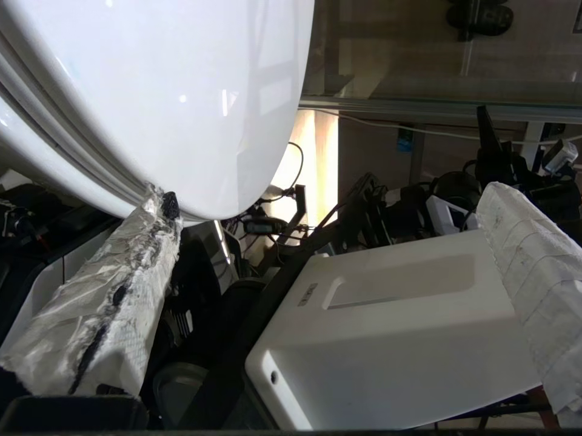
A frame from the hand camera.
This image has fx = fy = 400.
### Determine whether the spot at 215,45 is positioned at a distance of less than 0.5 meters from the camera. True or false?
true

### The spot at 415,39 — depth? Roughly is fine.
Close to 136 centimeters.

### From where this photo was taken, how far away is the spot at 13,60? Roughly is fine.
I'd estimate 15 centimeters.

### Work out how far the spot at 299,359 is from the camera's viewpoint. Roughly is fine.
It's 35 centimeters away.

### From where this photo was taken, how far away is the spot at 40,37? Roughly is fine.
Looks like 15 centimeters.

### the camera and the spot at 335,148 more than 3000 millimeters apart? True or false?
false

